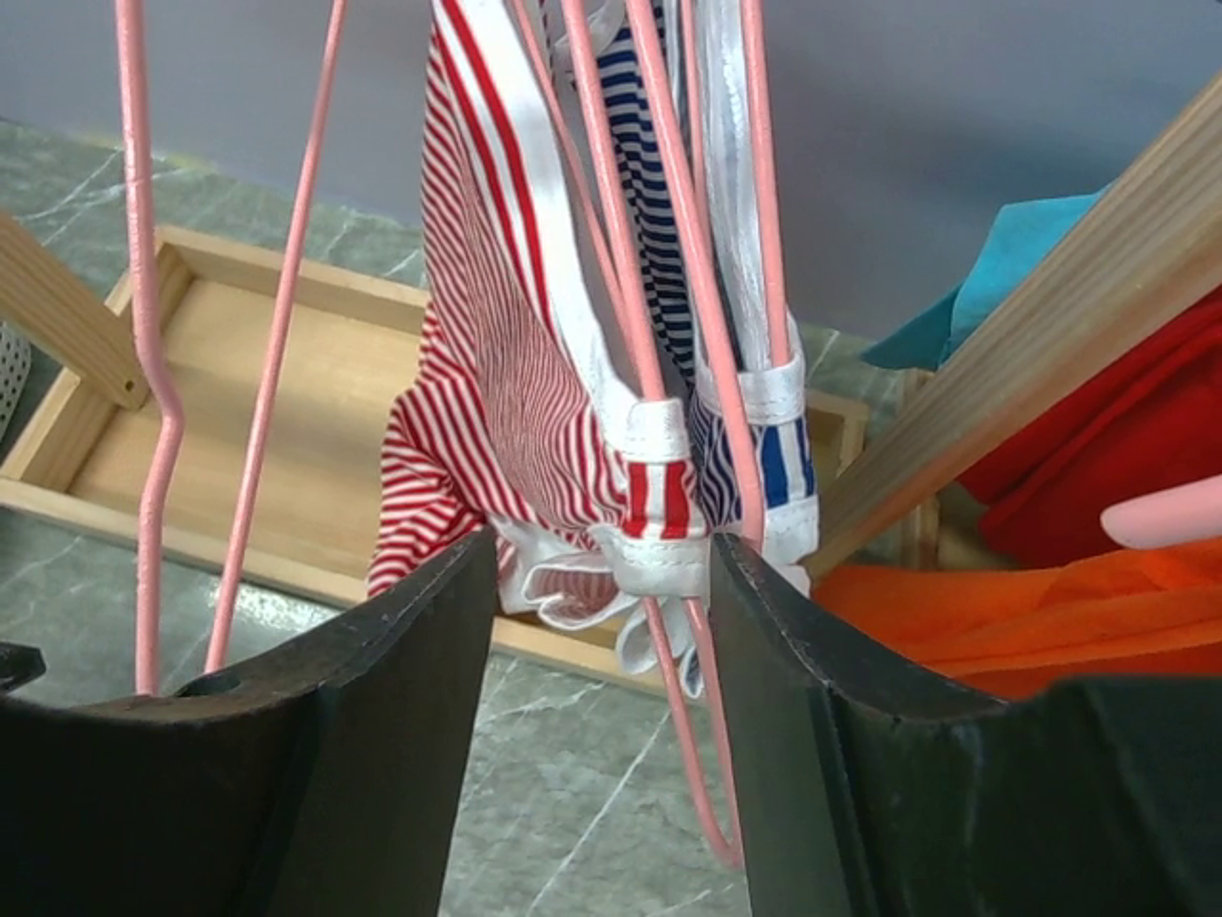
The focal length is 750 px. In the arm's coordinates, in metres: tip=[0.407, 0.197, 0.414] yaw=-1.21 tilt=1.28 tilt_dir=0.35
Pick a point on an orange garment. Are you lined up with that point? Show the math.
Orange garment: at (1138, 612)
Spot straight below the gripper: (595, 711)
Gap right in the picture ≈ 0.135 m
Gap up in the picture ≈ -0.004 m
Picture right, in the arm's axes = (cos(yaw), sin(yaw)) = (cos(-1.21), sin(-1.21)) = (0.353, -0.936)
Picture up, in the arm's axes = (-sin(yaw), cos(yaw)) = (0.936, 0.353)
Move = gap right × picture right + gap up × picture up = 0.135 × (0.353, -0.936) + (-0.004) × (0.936, 0.353) = (0.044, -0.128) m
Goal = tip + move = (0.407, 0.197) + (0.044, -0.128) = (0.451, 0.069) m
Length of the move = √(0.044² + (-0.128)²) = 0.135 m
Lined up (within 0.02 m)? 0.135 ≥ 0.02, so no
